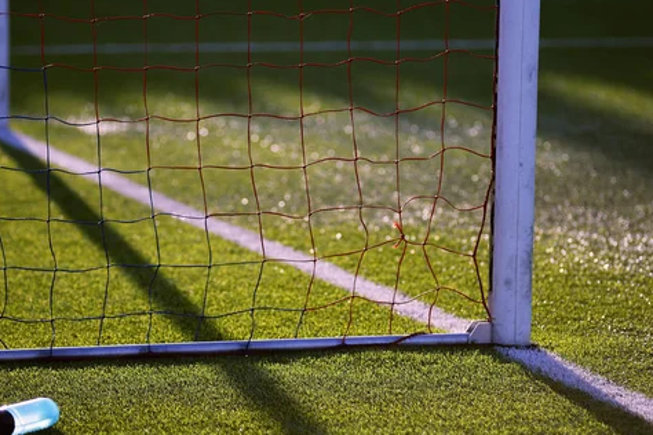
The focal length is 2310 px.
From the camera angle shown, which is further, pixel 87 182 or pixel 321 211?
pixel 87 182

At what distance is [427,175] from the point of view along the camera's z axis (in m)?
12.1

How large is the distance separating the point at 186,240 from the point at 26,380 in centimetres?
314

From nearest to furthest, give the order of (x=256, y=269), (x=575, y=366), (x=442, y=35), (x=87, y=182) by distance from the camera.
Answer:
(x=575, y=366) → (x=256, y=269) → (x=87, y=182) → (x=442, y=35)

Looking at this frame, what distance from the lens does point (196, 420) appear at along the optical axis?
622 centimetres

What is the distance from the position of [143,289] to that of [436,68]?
891cm

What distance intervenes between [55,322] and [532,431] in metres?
2.28

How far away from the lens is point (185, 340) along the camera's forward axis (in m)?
7.50

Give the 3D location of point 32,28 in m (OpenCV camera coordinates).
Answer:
(-2.62, -1.69, 20.56)

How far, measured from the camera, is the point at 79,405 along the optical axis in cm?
642

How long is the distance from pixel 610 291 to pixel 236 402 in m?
2.37

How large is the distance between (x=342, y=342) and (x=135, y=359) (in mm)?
659

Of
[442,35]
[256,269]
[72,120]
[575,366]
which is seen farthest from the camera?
[442,35]

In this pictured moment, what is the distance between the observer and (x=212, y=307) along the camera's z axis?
8.14 metres

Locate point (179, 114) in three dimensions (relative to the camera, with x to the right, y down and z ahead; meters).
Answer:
(-0.93, -0.65, 14.66)

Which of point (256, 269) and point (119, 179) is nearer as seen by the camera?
point (256, 269)

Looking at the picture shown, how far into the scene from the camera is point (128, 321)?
309 inches

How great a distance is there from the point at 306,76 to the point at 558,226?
6.91m

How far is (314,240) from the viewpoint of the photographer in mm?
9836

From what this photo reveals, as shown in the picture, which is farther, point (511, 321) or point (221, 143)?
point (221, 143)

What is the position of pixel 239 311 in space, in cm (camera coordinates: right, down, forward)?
(-30, 33, 802)

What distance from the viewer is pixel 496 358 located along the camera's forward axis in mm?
7059

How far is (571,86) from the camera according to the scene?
626 inches
